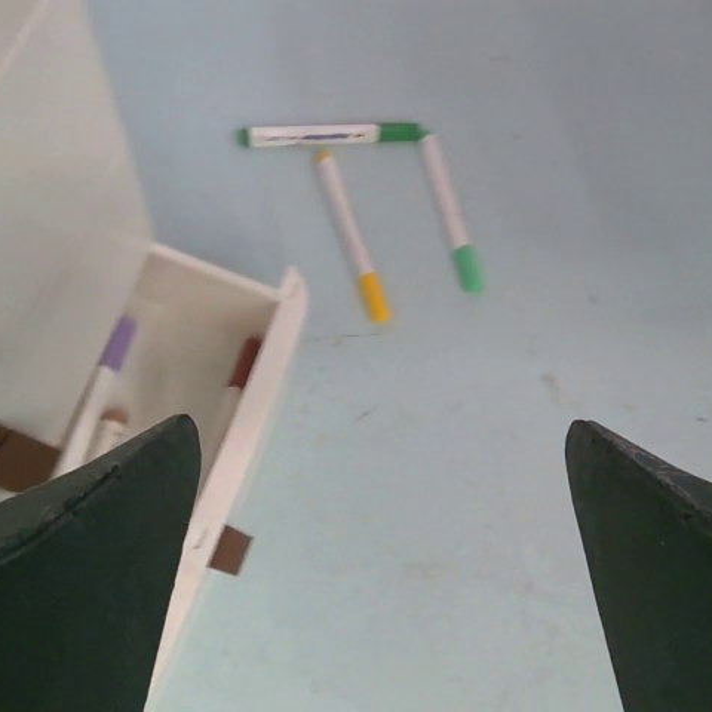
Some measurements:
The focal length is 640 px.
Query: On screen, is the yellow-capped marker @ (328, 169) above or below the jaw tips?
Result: above
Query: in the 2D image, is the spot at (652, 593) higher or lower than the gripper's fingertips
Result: lower
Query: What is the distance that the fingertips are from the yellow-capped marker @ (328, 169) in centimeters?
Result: about 31.2cm
